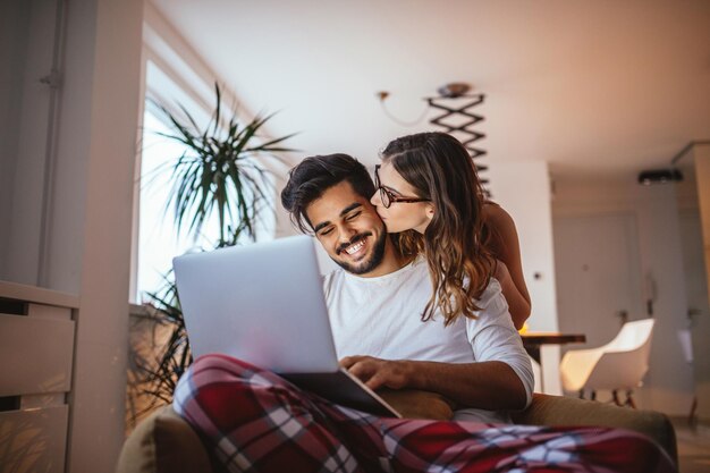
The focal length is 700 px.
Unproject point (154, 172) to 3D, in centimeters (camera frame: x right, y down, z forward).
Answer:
(-124, -39, 432)

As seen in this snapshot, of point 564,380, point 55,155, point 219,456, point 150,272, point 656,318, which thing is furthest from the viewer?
point 656,318

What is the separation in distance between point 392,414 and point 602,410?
1.25ft

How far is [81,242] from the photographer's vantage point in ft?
8.65

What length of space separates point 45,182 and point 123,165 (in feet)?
1.17

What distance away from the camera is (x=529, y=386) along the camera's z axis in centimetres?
143

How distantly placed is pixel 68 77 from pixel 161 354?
1.61 meters

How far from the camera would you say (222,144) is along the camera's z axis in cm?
341

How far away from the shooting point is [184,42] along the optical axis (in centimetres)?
444

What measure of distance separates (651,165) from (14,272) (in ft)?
21.3

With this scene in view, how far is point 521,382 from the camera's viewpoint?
142cm

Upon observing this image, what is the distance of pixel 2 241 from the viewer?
2668mm

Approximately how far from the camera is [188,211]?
3344 mm

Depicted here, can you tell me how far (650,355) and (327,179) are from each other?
672 centimetres

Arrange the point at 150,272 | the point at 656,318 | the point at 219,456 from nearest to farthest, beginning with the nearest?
the point at 219,456, the point at 150,272, the point at 656,318

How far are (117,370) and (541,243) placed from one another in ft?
16.4

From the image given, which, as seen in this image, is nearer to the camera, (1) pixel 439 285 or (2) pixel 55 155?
(1) pixel 439 285

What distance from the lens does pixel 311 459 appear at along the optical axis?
3.48 ft

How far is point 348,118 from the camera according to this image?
588cm

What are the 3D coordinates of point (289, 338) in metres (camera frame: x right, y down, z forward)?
(-0.11, 0.17, 1.15)

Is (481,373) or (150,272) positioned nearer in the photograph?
(481,373)

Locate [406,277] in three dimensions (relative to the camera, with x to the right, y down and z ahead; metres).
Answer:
(0.13, 0.11, 1.80)

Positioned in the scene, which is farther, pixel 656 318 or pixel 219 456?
pixel 656 318
